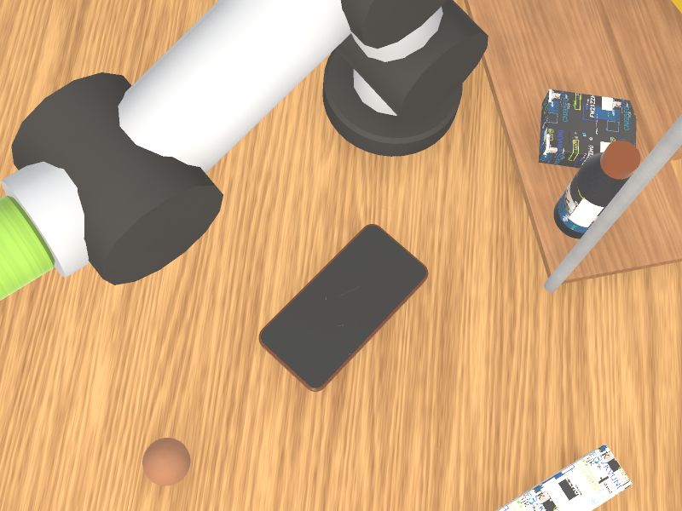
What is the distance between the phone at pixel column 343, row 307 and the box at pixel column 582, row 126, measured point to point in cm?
29.0 cm
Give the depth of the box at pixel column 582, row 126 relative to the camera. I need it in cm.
88.7 cm
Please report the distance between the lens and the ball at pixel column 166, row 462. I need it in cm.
75.8 cm
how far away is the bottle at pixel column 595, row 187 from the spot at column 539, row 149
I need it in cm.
13.0 cm
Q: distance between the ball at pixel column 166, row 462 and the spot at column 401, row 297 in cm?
25.6 cm
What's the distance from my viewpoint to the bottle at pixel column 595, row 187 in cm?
79.0 cm
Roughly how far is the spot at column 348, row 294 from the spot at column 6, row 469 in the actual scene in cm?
33.3 cm
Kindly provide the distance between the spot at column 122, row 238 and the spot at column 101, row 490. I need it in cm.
28.0 cm
